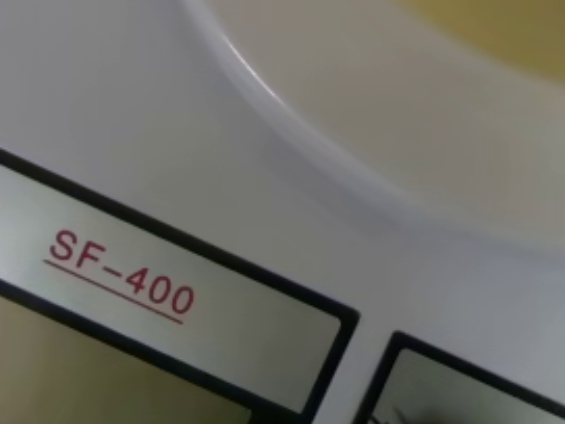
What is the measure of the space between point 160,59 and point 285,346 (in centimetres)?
4.7

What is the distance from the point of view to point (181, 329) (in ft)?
0.337

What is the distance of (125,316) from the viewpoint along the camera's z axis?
10.4 centimetres

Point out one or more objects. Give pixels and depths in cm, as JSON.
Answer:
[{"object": "grey display", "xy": [73, 360], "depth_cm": 10.5}]

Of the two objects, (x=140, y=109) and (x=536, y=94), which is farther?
(x=140, y=109)

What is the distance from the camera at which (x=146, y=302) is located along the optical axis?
4.09 inches

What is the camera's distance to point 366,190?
95 mm

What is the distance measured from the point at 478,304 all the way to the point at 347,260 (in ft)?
0.067

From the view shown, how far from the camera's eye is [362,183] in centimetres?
9.4

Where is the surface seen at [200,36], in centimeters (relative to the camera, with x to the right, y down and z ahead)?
(-1.1, -2.5, 10.2)

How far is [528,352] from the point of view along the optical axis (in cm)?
9.5

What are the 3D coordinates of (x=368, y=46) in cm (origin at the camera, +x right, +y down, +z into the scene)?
(1.2, -2.2, 9.2)

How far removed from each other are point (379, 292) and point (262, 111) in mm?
31

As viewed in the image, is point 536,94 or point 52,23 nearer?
point 536,94

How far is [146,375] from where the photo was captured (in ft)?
0.338

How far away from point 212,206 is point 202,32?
0.025 meters

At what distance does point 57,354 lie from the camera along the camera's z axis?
105mm
